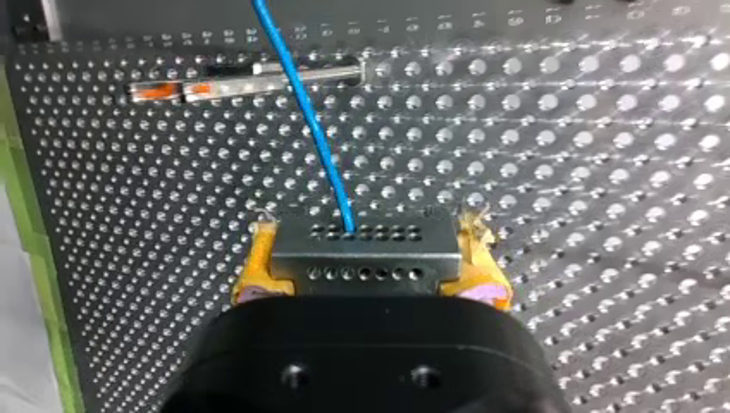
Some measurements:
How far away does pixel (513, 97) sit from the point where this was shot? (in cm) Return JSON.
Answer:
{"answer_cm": 30.0}
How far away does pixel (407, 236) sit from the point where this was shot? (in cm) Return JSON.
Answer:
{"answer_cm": 12.3}
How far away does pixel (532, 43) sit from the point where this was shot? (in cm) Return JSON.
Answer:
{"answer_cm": 28.8}
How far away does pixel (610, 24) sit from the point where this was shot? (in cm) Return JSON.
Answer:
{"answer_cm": 26.9}
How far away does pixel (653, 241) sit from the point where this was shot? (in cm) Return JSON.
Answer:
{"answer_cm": 29.1}
